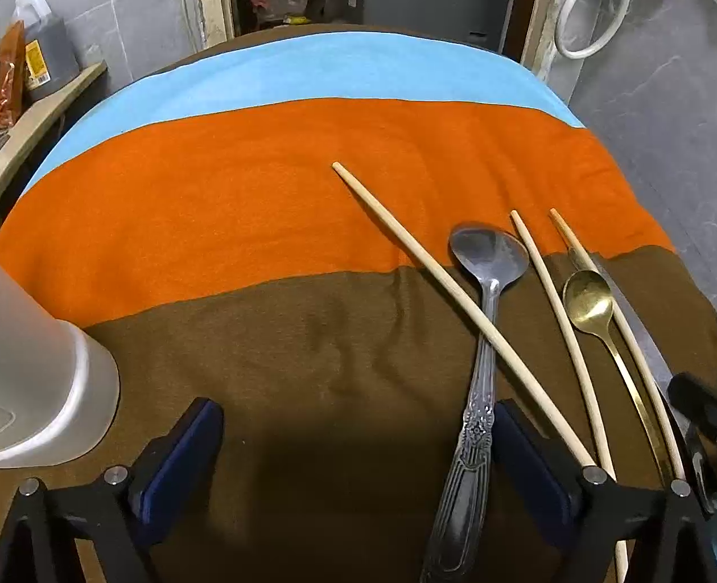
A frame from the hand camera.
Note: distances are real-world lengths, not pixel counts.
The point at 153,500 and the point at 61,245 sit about 17.3 centimetres from each other.
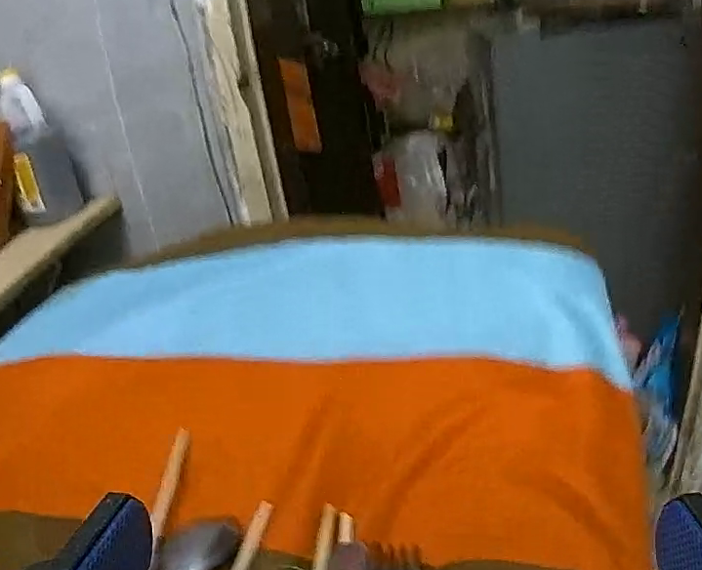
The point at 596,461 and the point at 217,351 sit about 27.2 centimetres from each other.
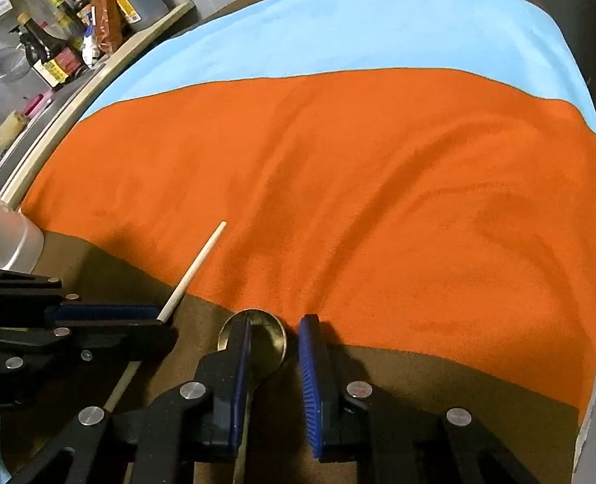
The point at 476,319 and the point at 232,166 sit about 13.9 centimetres from each other.
